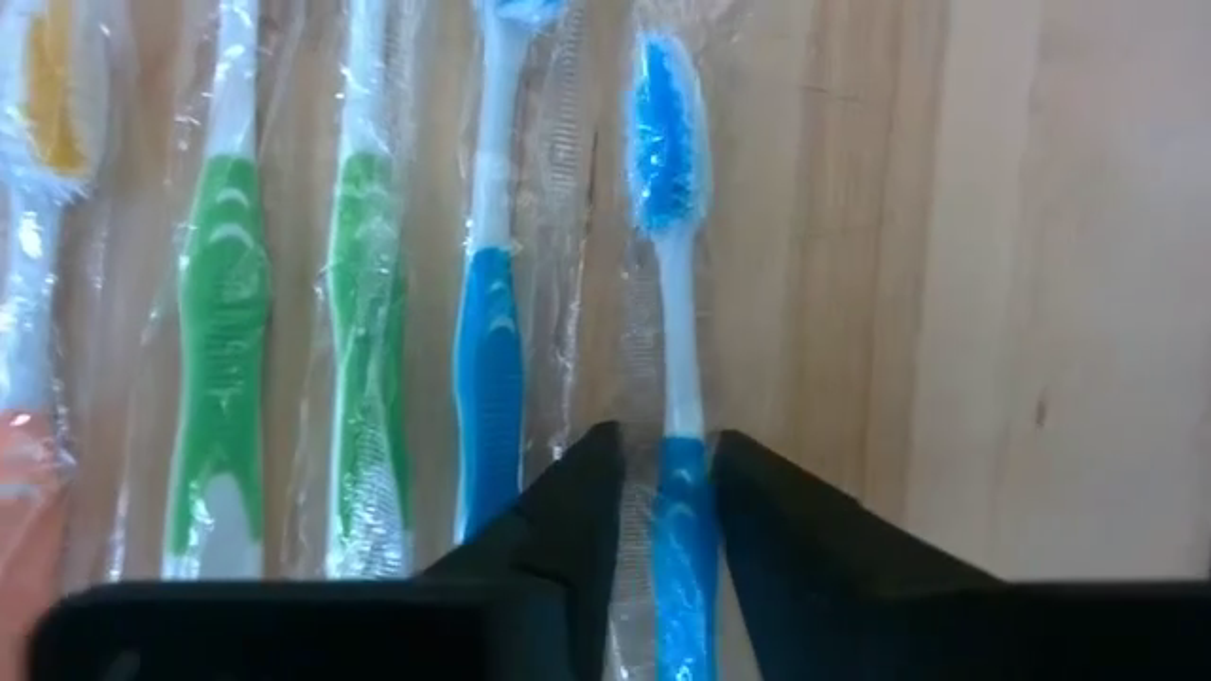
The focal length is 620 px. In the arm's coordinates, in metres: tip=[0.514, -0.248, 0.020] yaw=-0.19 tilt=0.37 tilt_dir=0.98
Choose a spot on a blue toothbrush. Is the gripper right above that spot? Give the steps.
Blue toothbrush: pixel (489, 379)
Where the gripper would land: (667, 453)
Gap right in the image ≈ -0.031 m
Gap up in the image ≈ 0.014 m
Image right, in the arm's axes = (cos(yaw), sin(yaw)) = (cos(-0.19), sin(-0.19)) = (0.982, -0.189)
Image up, in the arm's axes = (-sin(yaw), cos(yaw)) = (0.189, 0.982)
Move = gap right * image right + gap up * image up = -0.031 * (0.982, -0.189) + 0.014 * (0.189, 0.982) = (-0.028, 0.020) m
Goal = tip + move = (0.514, -0.248) + (-0.028, 0.020) = (0.486, -0.228) m
Distance to move = sqrt((-0.028)^2 + 0.020^2) = 0.034 m
Lined up (within 0.02 m)? 0.034 >= 0.02, so no
